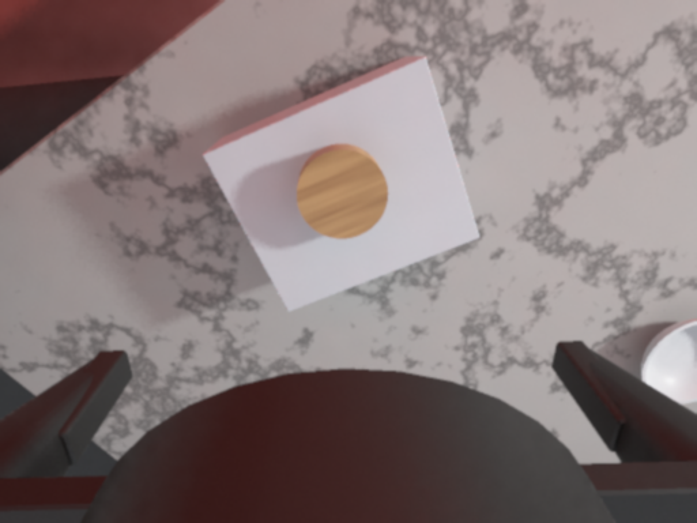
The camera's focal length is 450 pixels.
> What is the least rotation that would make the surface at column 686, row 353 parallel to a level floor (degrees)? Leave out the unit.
0
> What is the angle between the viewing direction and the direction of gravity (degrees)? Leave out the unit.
25
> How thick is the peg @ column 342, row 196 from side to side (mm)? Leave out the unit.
47
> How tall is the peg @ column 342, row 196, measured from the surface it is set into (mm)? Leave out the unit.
17
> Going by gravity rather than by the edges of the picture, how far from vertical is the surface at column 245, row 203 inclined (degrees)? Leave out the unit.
90
